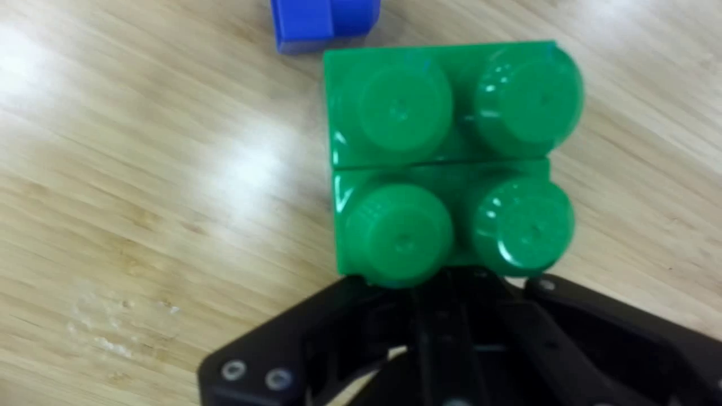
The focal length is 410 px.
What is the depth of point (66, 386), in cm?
19.9
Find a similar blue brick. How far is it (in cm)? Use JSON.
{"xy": [312, 21], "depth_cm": 14.1}
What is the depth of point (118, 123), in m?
0.17
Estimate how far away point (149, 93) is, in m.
0.17
